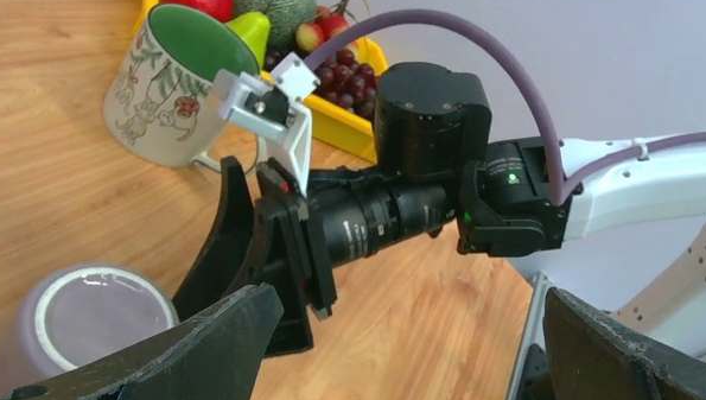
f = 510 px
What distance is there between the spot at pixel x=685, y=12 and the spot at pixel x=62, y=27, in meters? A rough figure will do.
0.76 meters
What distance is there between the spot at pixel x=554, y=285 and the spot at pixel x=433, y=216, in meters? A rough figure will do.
0.65 meters
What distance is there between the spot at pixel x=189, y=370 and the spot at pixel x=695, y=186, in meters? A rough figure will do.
0.37 meters
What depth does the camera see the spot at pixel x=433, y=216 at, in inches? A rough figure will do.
14 inches
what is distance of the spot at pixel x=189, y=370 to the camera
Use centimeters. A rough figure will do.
10 centimeters
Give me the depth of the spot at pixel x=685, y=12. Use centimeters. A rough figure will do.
68 centimeters
